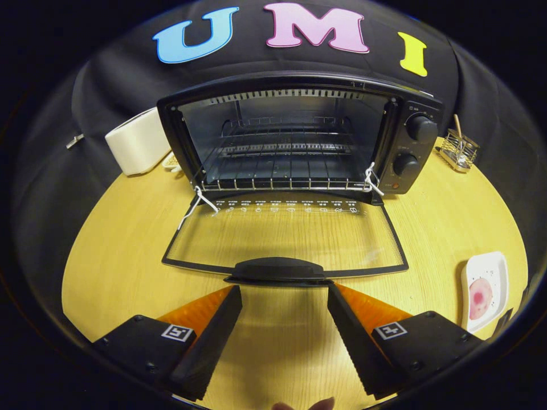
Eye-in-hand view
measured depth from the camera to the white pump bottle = not in this picture
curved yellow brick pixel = not in this picture
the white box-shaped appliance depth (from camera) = 32.5 cm
